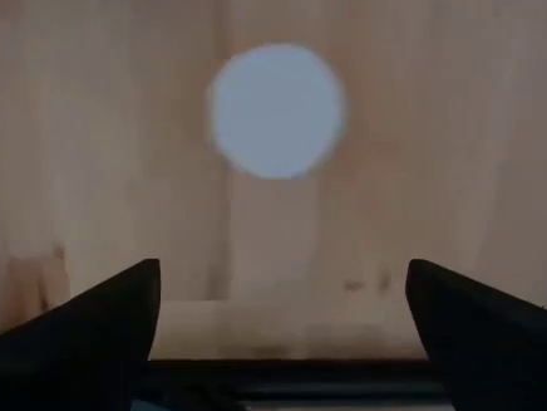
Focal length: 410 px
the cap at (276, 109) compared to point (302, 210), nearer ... the cap at (276, 109)
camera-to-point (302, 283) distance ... 24 cm
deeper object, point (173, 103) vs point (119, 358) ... point (173, 103)
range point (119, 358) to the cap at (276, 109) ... 10 cm
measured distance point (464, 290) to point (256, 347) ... 19 cm
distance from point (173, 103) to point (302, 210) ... 9 cm
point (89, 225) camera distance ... 22 cm
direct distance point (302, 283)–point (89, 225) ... 12 cm
